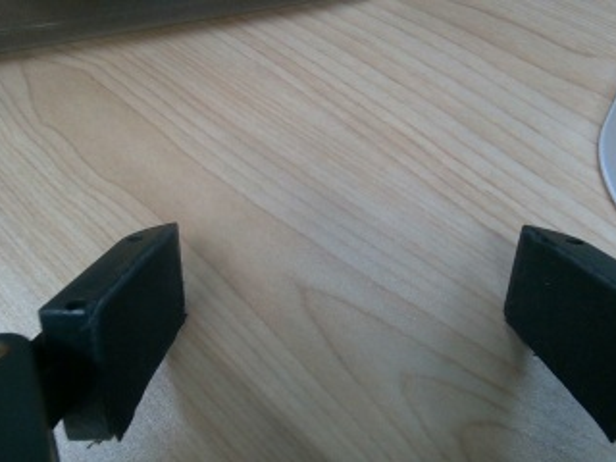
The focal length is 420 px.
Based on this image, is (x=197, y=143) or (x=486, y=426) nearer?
(x=486, y=426)

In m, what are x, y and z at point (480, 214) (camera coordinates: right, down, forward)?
(0.047, -0.004, 0.114)

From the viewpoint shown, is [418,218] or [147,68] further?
[147,68]

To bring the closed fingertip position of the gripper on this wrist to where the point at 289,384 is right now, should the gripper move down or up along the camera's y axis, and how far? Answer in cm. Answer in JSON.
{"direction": "down", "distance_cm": 2.8}

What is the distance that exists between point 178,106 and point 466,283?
101 mm

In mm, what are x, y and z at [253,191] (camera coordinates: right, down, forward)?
(-15, -11, 118)

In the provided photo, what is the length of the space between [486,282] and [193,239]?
7.6 cm

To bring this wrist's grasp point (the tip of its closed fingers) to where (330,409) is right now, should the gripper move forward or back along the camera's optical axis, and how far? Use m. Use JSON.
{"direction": "back", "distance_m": 0.021}

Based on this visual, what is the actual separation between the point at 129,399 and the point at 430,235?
3.14 inches

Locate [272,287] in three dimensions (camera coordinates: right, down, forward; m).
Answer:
(-0.009, 0.014, 0.104)

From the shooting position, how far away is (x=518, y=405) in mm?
92

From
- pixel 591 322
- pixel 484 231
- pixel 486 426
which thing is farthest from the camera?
pixel 484 231

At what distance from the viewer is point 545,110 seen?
0.132m

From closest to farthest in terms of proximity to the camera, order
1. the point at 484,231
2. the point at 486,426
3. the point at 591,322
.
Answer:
1. the point at 591,322
2. the point at 486,426
3. the point at 484,231

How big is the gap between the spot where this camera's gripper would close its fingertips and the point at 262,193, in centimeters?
2.7

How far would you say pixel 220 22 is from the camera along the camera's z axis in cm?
15.2

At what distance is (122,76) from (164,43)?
0.020 meters

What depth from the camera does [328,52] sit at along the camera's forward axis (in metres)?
0.144

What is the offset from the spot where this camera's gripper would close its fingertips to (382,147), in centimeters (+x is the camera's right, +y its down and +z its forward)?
(1.4, -3.1, 1.3)

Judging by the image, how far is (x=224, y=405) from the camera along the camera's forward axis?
9.2 cm

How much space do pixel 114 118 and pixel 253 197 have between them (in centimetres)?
5.4

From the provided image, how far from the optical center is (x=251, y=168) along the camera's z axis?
0.398 ft

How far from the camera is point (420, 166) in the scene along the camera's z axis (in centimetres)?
12.2

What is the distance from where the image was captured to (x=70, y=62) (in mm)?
142

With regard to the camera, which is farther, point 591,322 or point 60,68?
point 60,68

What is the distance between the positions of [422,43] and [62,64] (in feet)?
0.410

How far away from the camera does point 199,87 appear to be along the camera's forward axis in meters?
0.136
